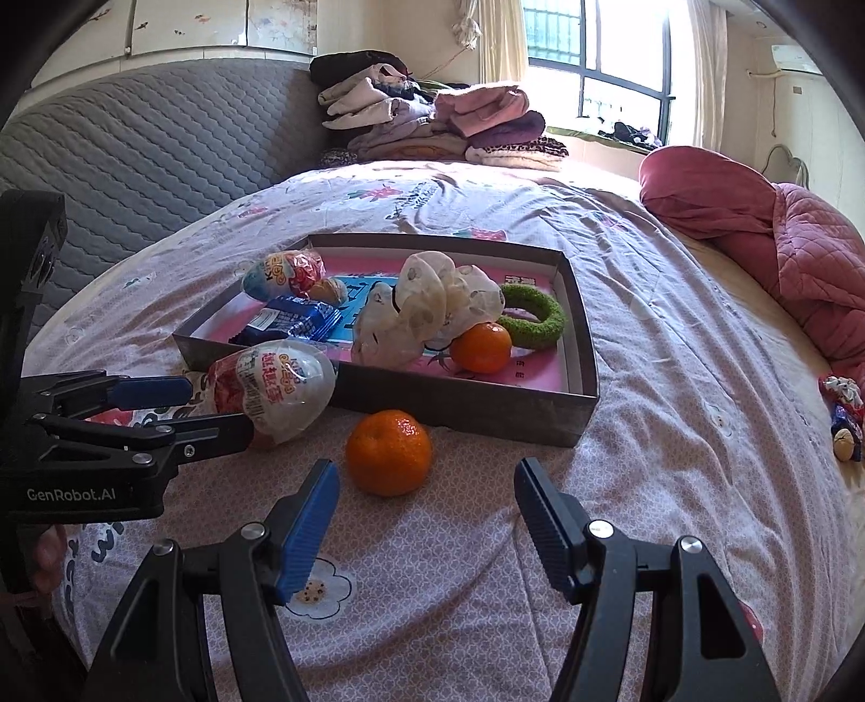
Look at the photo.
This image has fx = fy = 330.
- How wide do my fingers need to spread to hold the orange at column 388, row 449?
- 3.9 centimeters.
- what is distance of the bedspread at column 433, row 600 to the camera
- 11.3 centimeters.
